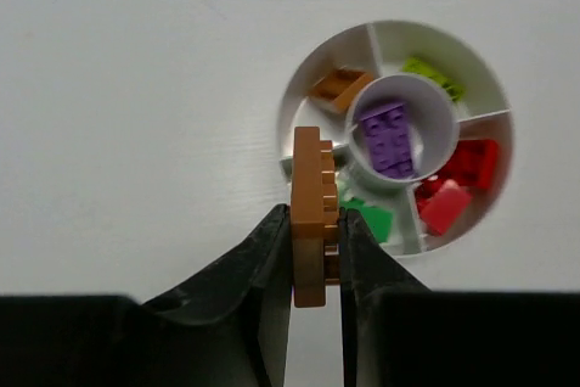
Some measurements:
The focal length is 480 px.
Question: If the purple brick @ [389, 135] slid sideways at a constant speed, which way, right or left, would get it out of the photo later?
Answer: Left

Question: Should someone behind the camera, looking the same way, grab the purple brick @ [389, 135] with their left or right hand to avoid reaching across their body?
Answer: Right

